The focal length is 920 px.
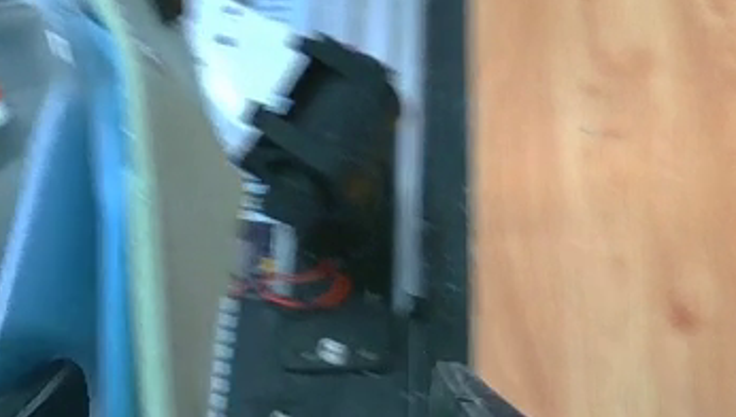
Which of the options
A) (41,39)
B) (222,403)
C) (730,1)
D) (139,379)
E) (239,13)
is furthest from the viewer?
(41,39)

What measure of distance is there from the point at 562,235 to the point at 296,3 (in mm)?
287

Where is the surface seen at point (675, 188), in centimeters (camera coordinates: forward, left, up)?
(56.3, -18.2, 1.1)

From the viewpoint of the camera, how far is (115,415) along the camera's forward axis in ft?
0.413

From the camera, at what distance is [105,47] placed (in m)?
0.127

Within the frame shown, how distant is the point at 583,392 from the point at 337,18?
33.7 centimetres

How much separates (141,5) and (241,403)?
1.335ft

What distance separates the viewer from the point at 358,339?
547 mm

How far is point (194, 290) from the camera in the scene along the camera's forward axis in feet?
0.453

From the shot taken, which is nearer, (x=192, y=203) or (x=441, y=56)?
(x=192, y=203)

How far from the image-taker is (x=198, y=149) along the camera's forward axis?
143 mm

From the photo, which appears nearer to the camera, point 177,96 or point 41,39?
point 177,96

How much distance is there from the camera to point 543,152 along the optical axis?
0.596 m

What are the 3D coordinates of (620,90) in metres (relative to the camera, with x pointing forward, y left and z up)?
(0.608, -0.161, 0.075)

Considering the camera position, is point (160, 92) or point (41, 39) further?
point (41, 39)

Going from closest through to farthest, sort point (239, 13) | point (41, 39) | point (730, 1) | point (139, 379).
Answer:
point (139, 379) → point (239, 13) → point (730, 1) → point (41, 39)

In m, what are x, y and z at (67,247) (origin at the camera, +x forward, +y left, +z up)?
(0.127, 0.043, -0.006)

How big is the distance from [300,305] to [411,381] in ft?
0.274

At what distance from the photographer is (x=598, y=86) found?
0.615m

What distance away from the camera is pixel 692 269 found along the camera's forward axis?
1.753ft

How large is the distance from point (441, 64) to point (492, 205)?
0.424 ft

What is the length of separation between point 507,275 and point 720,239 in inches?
4.77

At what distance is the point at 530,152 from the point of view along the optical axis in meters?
0.598
